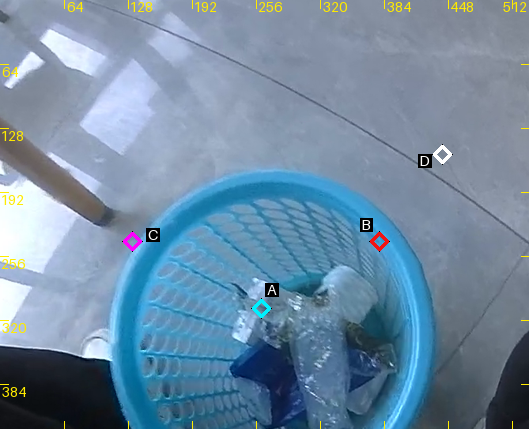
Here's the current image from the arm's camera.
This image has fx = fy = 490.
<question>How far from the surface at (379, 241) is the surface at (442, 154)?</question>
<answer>approx. 0.315 m</answer>
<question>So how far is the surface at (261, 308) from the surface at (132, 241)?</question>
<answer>approx. 0.279 m</answer>
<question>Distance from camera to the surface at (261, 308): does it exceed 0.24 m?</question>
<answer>yep</answer>
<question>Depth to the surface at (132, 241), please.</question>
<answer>approx. 0.715 m</answer>
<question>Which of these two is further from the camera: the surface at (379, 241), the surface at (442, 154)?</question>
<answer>the surface at (442, 154)</answer>
